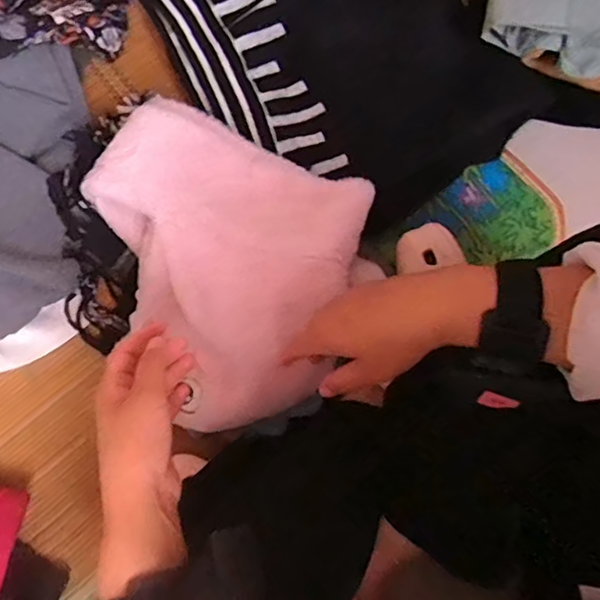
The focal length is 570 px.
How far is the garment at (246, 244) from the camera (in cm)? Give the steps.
Edges: (193, 109), (195, 432)
True size ≈ 30.2 cm
Size in pixels = sqrt((195 - 193)^2 + (432 - 109)^2) = 323 px
Depth = focal length * true size / size in pixels = 570 * 30.2 / 323 = 53.3 cm
